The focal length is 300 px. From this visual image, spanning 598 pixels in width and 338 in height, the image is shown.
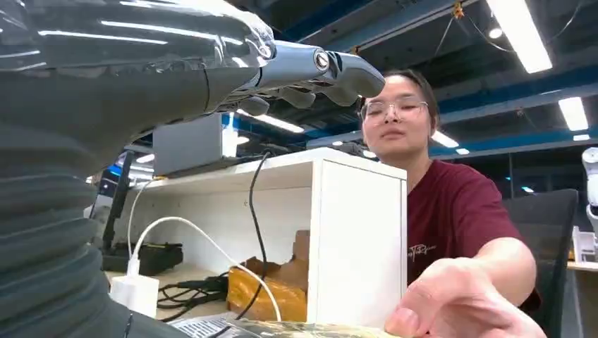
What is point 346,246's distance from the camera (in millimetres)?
432

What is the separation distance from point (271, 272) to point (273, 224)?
5.28 inches

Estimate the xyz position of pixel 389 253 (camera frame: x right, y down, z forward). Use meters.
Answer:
(0.139, 0.136, 0.491)

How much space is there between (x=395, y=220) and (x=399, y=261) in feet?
0.232

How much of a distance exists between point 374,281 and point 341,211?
13.3 cm

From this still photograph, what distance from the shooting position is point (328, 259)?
41.3 cm

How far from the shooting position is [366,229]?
1.501 ft

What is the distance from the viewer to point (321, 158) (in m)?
0.402

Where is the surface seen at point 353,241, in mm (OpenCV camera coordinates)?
(73, 103, 442)

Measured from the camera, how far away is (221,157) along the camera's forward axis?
1.850ft

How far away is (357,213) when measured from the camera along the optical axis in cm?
44.8

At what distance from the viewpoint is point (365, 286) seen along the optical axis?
0.455m

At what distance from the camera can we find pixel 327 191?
412 mm

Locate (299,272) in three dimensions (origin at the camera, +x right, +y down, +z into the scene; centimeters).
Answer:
(-1.0, 22.2, 65.6)

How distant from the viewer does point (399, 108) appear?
0.659 meters

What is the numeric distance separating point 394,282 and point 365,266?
7.9 centimetres

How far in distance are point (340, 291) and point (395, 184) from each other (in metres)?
0.193
